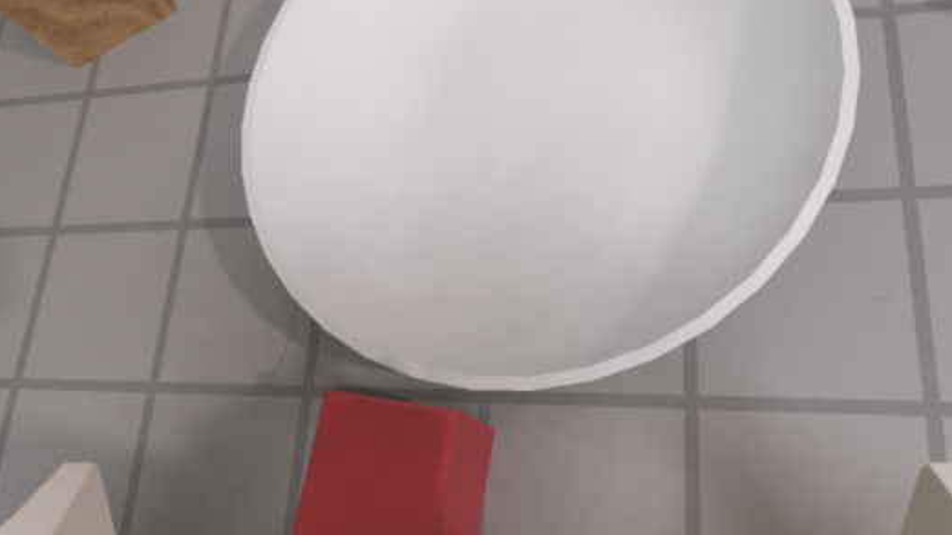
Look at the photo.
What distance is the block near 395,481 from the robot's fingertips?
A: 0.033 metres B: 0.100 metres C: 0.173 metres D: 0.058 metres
B
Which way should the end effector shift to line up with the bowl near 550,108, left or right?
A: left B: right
B
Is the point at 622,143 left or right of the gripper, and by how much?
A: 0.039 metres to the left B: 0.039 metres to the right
B
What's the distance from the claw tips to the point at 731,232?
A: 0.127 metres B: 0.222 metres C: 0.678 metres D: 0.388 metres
A
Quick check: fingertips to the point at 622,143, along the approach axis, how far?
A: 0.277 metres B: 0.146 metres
B
